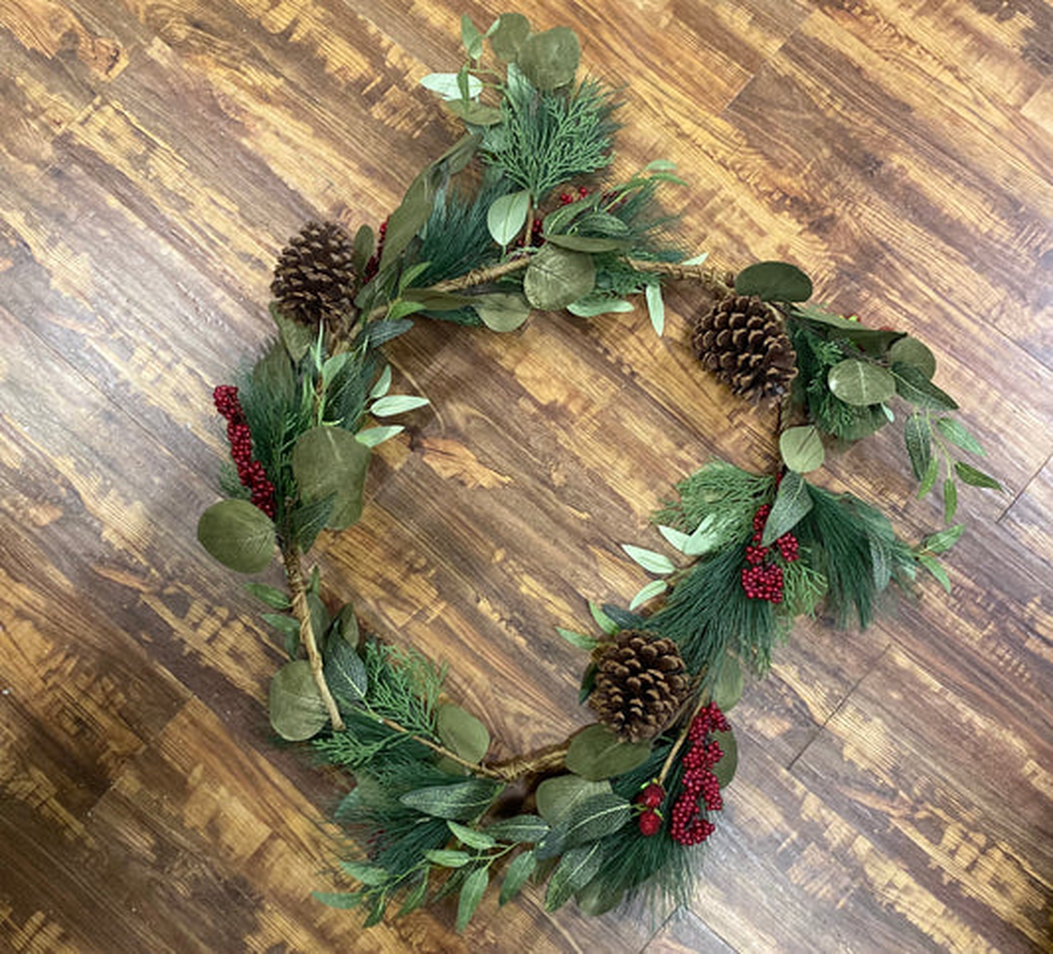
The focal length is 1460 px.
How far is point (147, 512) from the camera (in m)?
1.115
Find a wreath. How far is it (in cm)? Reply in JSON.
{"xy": [720, 512], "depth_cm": 110.5}
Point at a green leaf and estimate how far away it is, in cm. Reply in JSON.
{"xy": [332, 471], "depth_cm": 102.2}
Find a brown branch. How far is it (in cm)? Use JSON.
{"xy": [309, 631], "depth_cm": 106.5}
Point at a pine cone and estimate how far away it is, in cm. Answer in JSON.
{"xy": [639, 684], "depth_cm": 103.6}
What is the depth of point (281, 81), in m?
1.156
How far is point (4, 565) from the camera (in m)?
1.109
